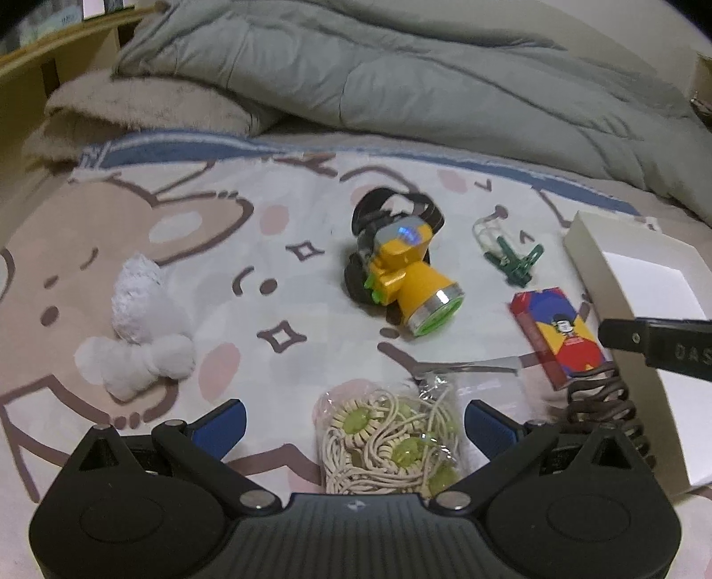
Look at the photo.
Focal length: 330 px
Now find how far point column 561, row 321 is from point column 456, row 390. Report lengths in centimeters. -> 12.9 centimeters
How far away does point column 345, row 482 sit from the point where this was shot? Report lengths in centimeters. -> 16.1 centimeters
Depth-wise, how much farther is point column 592, row 115 than point column 204, row 218? Report lengths in centimeters. -> 12.4 centimeters
How far away from the viewer does point column 245, row 402 sit? Report lengths in centimeters. -> 20.4 centimeters
